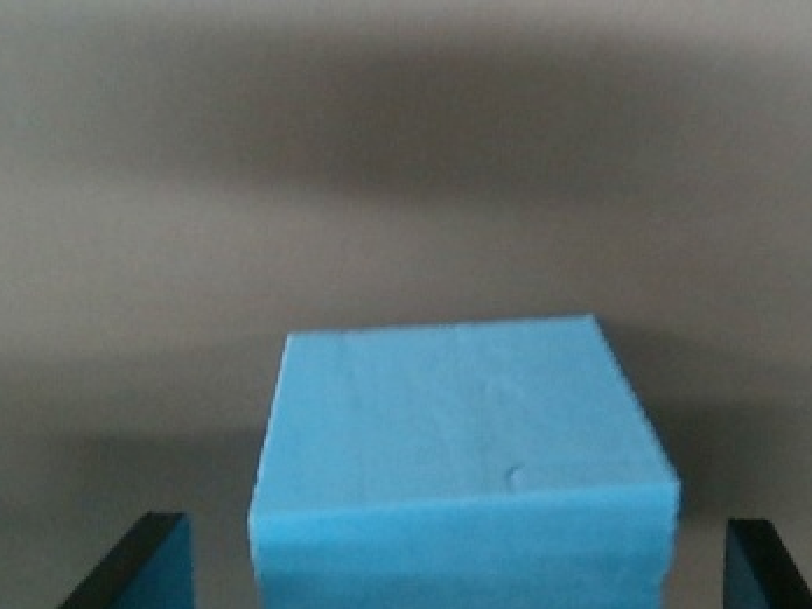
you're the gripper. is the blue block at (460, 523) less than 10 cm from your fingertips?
Yes

